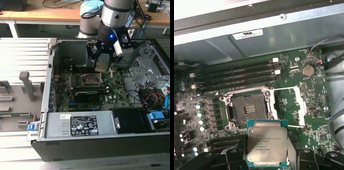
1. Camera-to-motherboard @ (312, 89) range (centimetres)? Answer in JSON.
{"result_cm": 25.0}
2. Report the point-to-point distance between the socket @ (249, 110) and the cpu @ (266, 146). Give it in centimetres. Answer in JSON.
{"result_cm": 11.3}
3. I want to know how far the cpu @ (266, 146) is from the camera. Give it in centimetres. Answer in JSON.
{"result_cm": 14.6}
